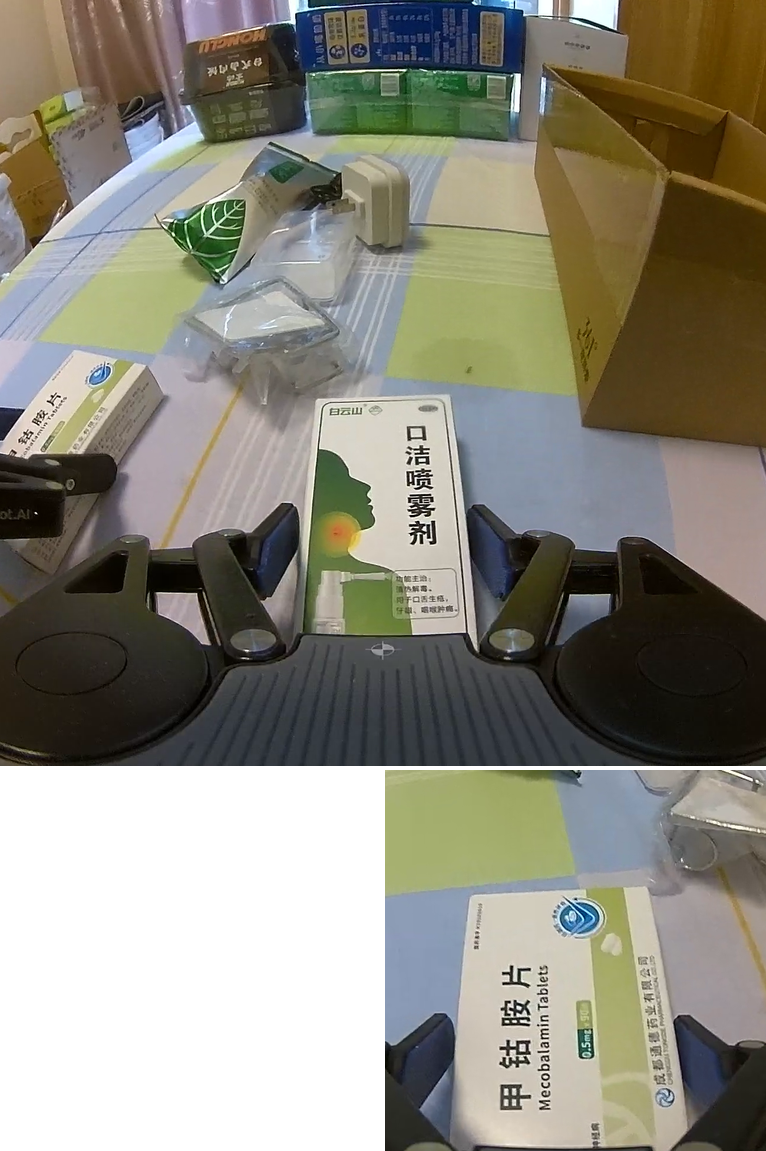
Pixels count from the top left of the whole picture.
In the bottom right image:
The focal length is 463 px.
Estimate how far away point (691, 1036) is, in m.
0.125
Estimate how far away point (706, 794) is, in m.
0.202
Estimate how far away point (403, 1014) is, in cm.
17.6
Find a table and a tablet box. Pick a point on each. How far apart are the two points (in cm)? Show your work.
Table: at (425, 824), depth ≈ 24.6 cm
Tablet box: at (566, 1004), depth ≈ 14.4 cm
Offset in the image plane ≈ 11.0 cm
Depth offset = 24.6 − 14.4 = 10.2 cm
Straight-line distance = √(offset in the image plane² + depth offset²) = √(11.0² + 10.2²) = 15.0 cm
